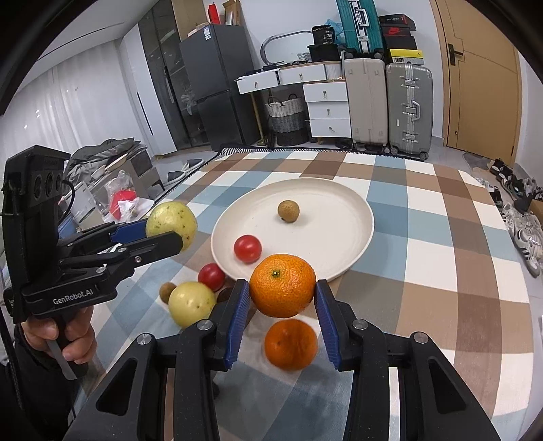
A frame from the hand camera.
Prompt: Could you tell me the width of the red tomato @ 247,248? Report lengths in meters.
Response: 0.034 meters.

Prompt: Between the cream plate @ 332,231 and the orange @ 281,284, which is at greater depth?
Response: The cream plate.

